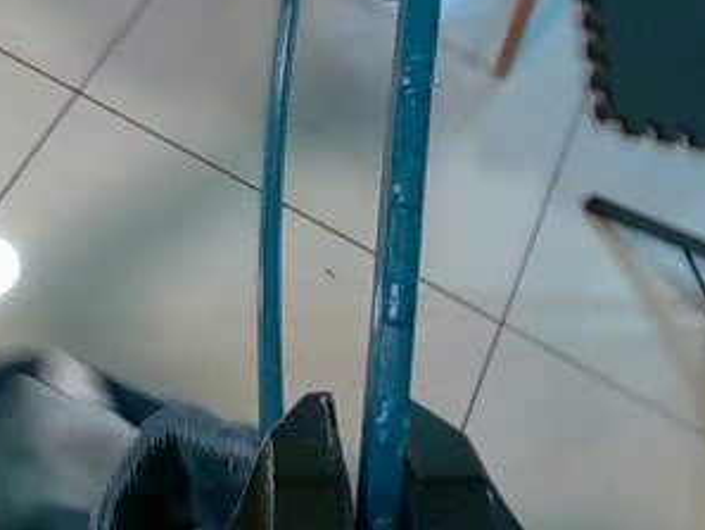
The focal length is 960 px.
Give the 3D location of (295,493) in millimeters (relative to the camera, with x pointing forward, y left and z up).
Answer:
(82, 5, -19)

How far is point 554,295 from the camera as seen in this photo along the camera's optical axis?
1112mm

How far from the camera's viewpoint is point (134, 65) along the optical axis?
1.067 meters

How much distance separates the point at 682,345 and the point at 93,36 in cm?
75.7

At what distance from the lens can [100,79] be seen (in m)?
1.045

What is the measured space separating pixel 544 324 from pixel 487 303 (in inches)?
2.76

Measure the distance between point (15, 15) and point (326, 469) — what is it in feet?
3.510

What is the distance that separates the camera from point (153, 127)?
3.412 ft

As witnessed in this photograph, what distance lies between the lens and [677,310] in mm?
1160

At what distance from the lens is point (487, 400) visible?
1.025 m

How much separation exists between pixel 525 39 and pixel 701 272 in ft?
1.190

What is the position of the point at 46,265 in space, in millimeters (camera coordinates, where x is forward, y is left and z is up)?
(930, 302, 1)

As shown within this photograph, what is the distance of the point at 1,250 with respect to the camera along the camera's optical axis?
921 mm

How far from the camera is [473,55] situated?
122.1cm

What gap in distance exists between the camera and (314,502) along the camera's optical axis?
0.081 meters

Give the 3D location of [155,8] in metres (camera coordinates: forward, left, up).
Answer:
(1.112, 0.230, 0.298)

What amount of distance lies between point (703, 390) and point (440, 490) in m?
1.116

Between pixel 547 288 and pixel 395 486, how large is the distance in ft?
3.439
